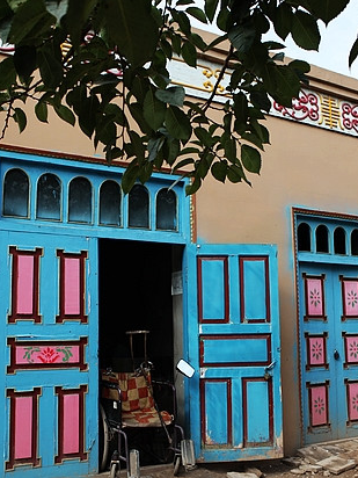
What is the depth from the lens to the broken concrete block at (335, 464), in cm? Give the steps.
Edge pixels: (318, 461), (353, 468)
Actual size across the view: about 32.5 cm
Size in the image = sqrt((353 - 318)^2 + (468 - 461)^2) = 36 px
Focal length: about 560 px
Depth = focal length * actual size / size in the image = 560 * 32.5 / 36 = 505.6 cm
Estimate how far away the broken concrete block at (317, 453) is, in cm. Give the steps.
Edge pixels: (297, 452), (333, 455)
Actual size across the view: about 34.8 cm
Size in the image = sqrt((333 - 297)^2 + (455 - 452)^2) = 36 px
Depth = focal length * actual size / size in the image = 560 * 34.8 / 36 = 541.3 cm
